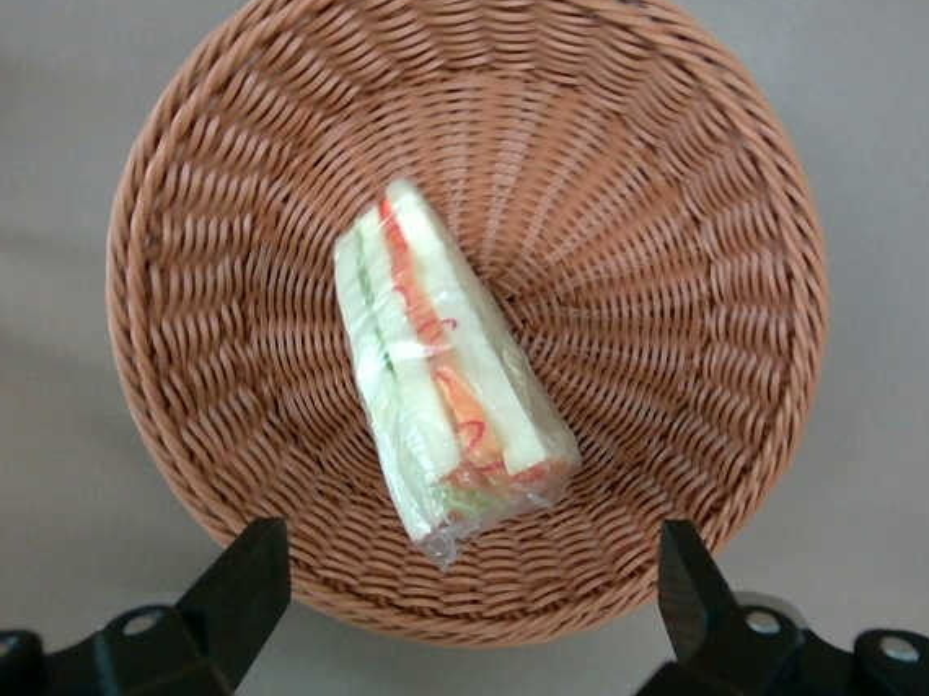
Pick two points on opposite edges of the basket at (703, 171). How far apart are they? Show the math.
Real size ≈ 28.8 cm
Edges: (172, 83), (764, 496)
Size in pixels = sqrt((764 - 172)^2 + (496 - 83)^2) = 722 px
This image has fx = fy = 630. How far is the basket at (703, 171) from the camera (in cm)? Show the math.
Distance from the camera = focal length * real size / size in pixels = 630 * 28.8 / 722 = 25.1 cm
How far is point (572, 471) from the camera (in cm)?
21.4
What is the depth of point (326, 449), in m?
0.316
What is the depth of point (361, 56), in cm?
25.7
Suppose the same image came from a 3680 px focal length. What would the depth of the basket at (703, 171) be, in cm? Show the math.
Distance from the camera = focal length * real size / size in pixels = 3680 * 28.8 / 722 = 146.8 cm
